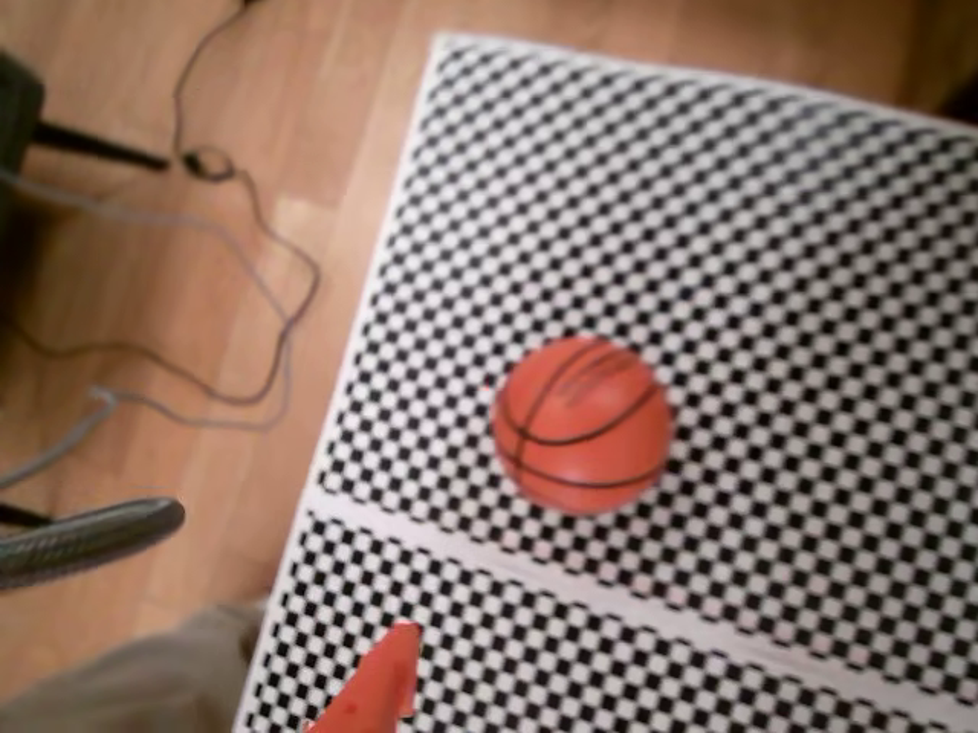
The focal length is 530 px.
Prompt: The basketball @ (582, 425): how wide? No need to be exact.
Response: The true width of the basketball @ (582, 425) is 6 centimetres.

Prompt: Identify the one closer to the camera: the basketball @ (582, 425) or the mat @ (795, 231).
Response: Between the mat @ (795, 231) and the basketball @ (582, 425), the nearer to the camera turns out to be the basketball.

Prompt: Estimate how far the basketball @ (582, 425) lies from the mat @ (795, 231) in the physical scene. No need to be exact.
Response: A string stretched from the mat @ (795, 231) to the basketball @ (582, 425) would measure 13 centimetres.

